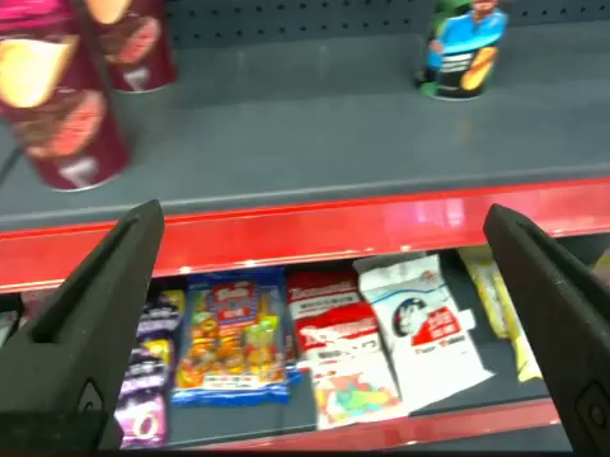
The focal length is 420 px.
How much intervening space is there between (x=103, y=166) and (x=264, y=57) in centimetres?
24.7

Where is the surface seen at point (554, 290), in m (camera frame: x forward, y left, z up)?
(0.093, -0.056, -0.014)

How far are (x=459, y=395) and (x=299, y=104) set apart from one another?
1.568 feet

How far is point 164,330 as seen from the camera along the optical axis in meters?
0.66

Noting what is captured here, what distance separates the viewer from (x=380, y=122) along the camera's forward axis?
1.101 ft

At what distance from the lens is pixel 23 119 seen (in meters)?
0.24

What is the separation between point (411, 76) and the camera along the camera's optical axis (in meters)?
0.40

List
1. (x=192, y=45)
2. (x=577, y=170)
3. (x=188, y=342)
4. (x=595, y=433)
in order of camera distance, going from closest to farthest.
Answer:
1. (x=595, y=433)
2. (x=577, y=170)
3. (x=192, y=45)
4. (x=188, y=342)

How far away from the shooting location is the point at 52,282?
262mm

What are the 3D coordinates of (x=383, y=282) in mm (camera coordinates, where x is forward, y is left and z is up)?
(670, -126, -88)

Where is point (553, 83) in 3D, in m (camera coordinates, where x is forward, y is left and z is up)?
(0.382, -0.228, 0.133)

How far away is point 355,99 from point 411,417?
1.464 feet

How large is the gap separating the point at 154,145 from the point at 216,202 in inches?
3.65

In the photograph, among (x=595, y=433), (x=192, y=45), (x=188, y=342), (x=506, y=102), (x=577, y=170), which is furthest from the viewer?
(x=188, y=342)

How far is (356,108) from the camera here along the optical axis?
0.36 m

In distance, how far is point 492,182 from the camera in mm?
275

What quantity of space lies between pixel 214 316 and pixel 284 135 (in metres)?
0.41

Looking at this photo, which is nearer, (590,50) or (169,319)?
(590,50)

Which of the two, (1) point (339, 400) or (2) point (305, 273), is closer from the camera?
(1) point (339, 400)

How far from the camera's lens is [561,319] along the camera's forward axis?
9.1cm

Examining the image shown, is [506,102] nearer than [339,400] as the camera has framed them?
Yes

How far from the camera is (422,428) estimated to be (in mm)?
588

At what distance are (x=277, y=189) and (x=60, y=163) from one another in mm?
139
